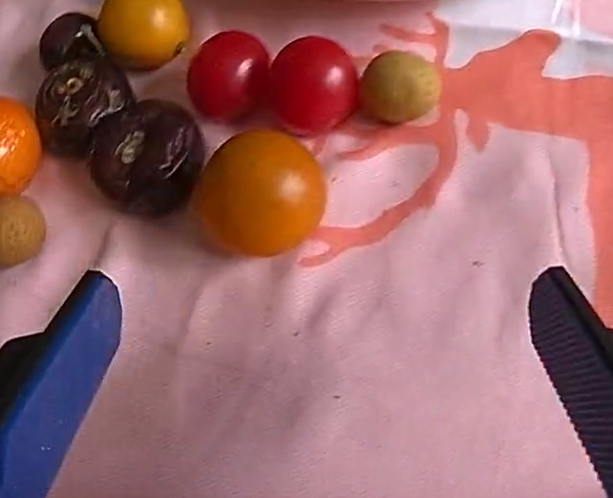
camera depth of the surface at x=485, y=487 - 14 centimetres
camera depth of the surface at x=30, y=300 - 19 centimetres
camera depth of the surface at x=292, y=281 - 18 centimetres
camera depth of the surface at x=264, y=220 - 16 centimetres
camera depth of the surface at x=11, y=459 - 7 centimetres
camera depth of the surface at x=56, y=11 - 25 centimetres
